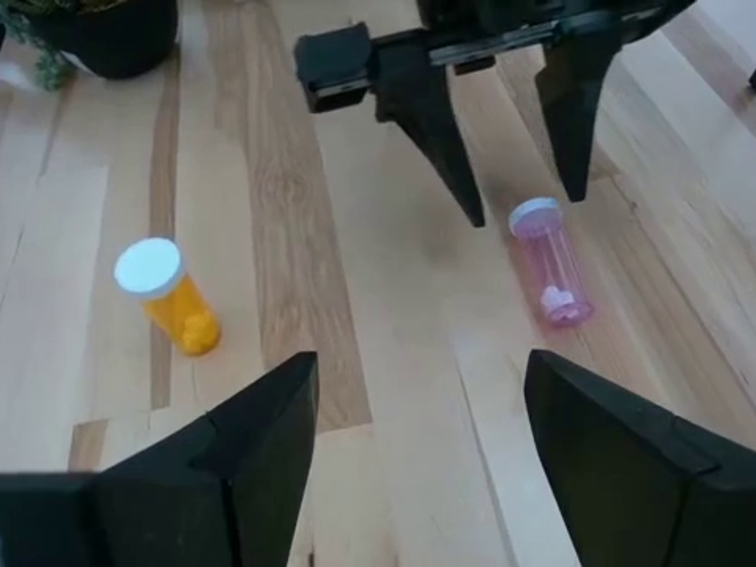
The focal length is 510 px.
Input: Reading the image from right to left, which do you come to first, the pink bottle at (x=536, y=218) or the orange bottle at (x=151, y=274)?
Output: the pink bottle
Input: Using column numbers that increase to the right, is the column of the orange bottle at (x=151, y=274) the bigger number compared with the pink bottle at (x=536, y=218)?
Output: no
